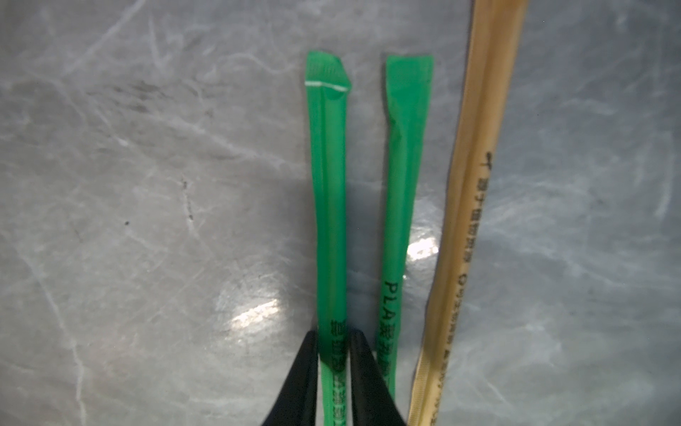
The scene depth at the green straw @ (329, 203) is 8.0 centimeters.
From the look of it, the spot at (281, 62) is 7.3 centimeters from the camera.
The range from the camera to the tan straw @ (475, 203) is 7.8 centimeters.
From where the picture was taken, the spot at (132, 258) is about 9.1 centimeters away.
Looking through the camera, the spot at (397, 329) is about 9.3 centimeters away.
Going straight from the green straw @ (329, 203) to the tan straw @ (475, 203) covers 4.8 centimeters.
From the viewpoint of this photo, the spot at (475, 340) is 9.4 centimeters away.
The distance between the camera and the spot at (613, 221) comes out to 8.2 centimeters.
